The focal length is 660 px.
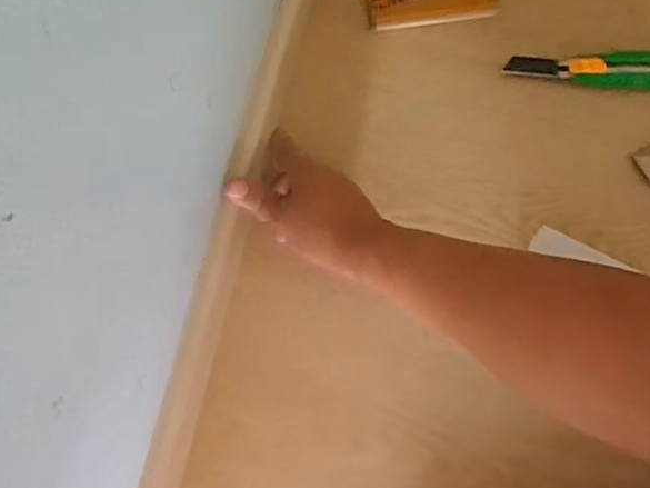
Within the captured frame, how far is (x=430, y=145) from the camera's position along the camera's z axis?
60.7cm

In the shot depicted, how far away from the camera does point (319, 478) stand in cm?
58.8

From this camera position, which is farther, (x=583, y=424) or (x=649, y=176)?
(x=649, y=176)

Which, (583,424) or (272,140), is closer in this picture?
(583,424)

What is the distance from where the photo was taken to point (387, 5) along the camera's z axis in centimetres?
62.0

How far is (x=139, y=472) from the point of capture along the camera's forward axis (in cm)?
51.6

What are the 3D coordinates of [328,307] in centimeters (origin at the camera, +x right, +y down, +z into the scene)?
(0.4, 5.2, 59.0)

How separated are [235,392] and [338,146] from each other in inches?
9.14

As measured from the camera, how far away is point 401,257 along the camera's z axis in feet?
1.483

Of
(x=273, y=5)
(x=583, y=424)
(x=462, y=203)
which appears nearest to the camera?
(x=583, y=424)

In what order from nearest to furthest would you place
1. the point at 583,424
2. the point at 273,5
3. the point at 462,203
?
the point at 583,424, the point at 273,5, the point at 462,203

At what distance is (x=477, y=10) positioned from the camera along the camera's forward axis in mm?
606

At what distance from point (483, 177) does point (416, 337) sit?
15.8 centimetres

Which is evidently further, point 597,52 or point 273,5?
point 597,52

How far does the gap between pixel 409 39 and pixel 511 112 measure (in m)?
0.119

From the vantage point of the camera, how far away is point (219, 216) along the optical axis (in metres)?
0.537

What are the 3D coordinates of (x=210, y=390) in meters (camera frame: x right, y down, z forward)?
(-0.094, 0.120, 0.583)

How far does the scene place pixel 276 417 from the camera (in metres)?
0.589

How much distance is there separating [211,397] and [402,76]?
332mm

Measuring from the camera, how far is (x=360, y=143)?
1.995 ft

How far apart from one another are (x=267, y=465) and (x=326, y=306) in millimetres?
139

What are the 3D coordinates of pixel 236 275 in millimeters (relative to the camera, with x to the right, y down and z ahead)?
(-74, 24, 572)

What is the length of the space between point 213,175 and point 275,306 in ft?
0.436
